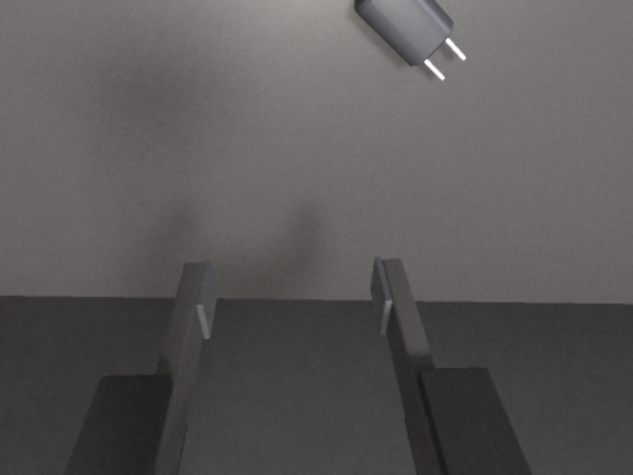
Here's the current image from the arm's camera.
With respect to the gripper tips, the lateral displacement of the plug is 5.3 centimetres right.
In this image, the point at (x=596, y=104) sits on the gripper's right.
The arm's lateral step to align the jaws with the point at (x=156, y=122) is 7.7 centimetres left.
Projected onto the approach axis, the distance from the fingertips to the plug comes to 9.5 centimetres.
